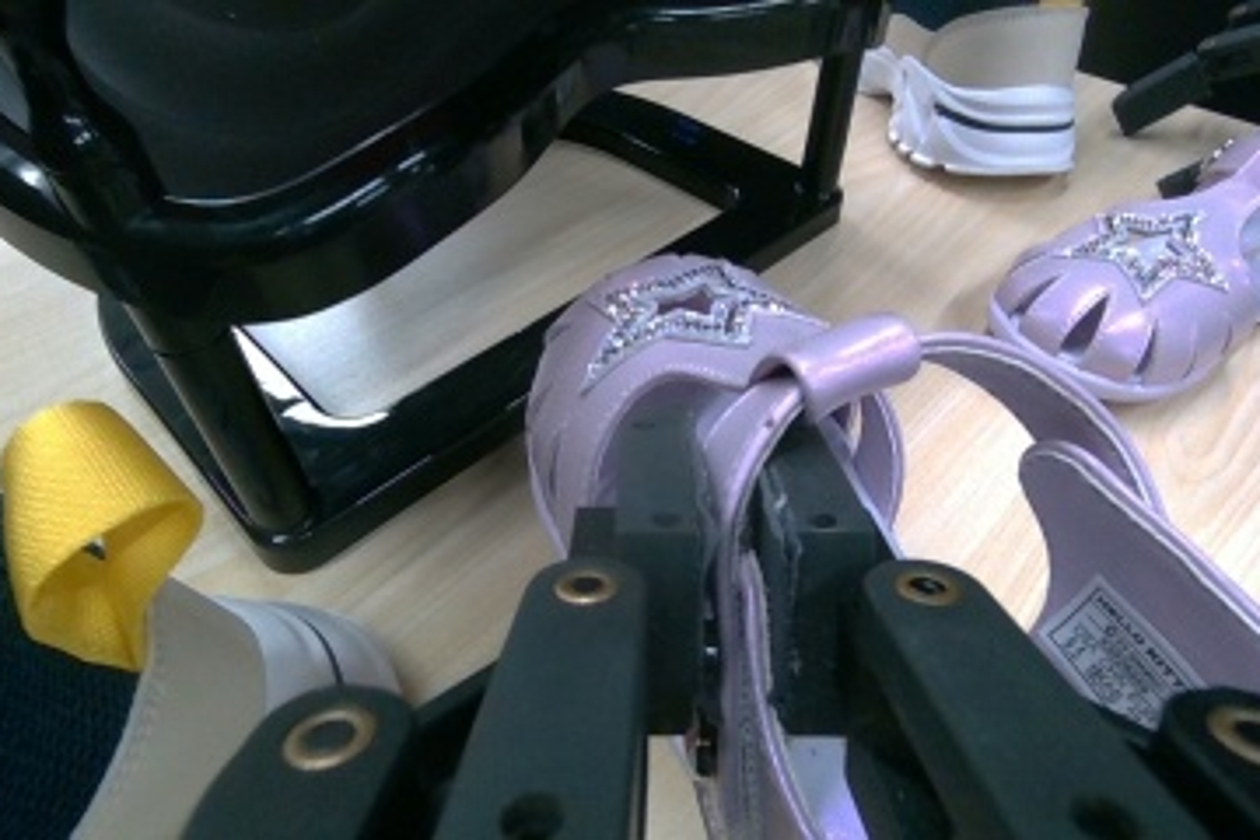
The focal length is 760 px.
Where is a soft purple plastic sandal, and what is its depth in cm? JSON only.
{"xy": [1132, 299], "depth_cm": 24.3}
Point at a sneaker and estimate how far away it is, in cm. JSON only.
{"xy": [971, 64], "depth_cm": 34.1}
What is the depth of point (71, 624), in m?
0.10
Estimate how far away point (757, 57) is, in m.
0.22
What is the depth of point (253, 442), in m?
0.18
